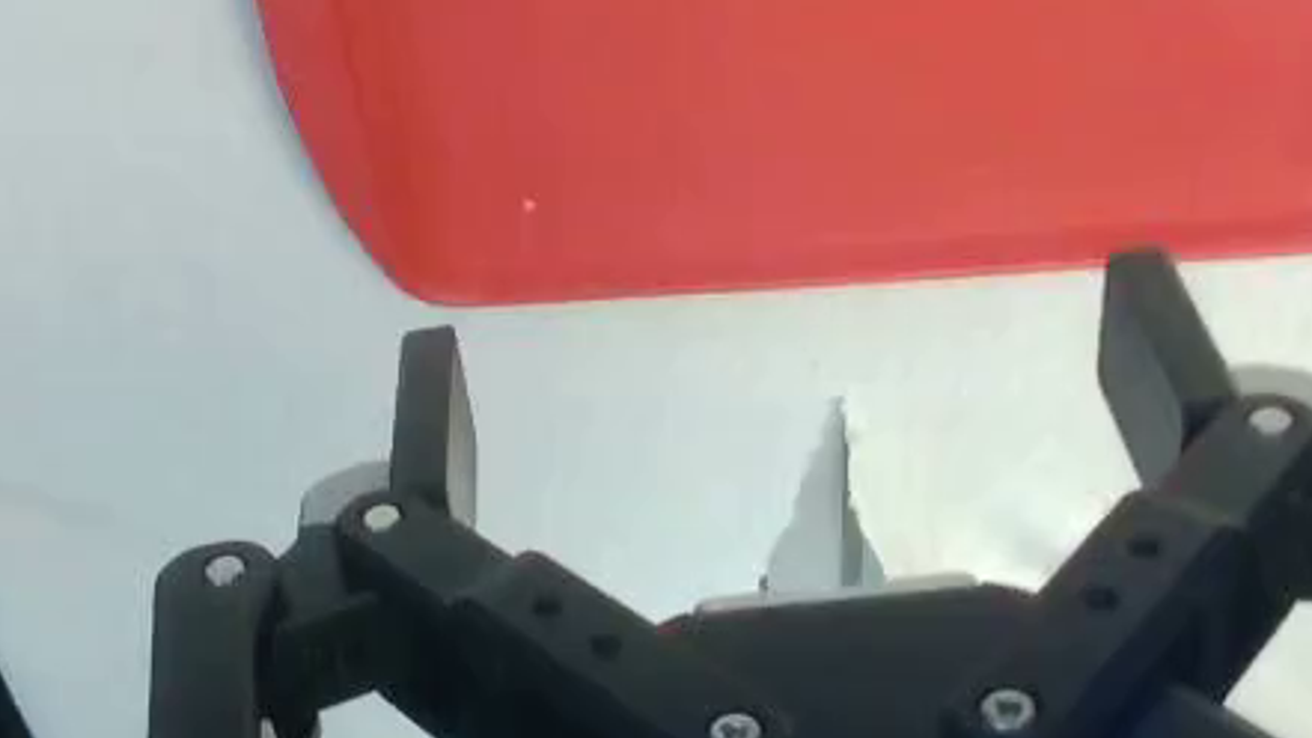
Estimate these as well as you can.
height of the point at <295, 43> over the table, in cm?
around 2.9 cm
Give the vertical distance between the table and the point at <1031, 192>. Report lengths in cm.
around 0.0 cm
